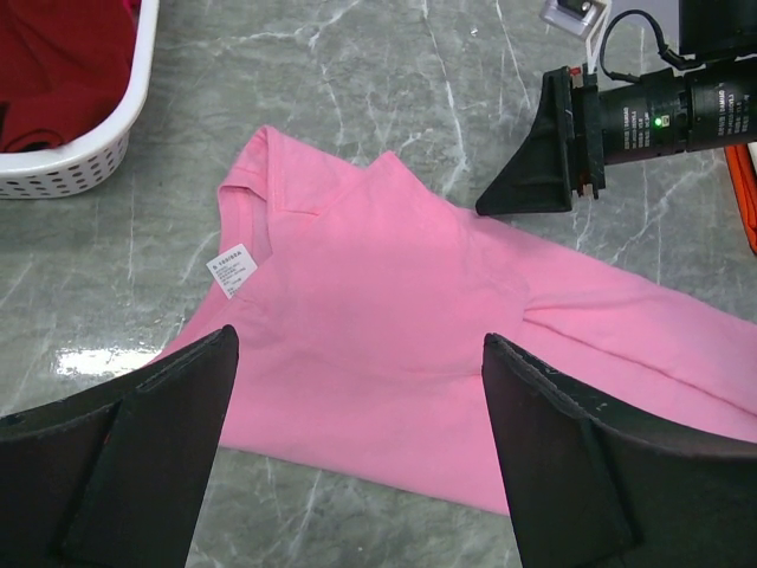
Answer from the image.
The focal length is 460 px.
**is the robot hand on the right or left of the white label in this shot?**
right

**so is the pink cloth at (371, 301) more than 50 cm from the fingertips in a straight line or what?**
No.

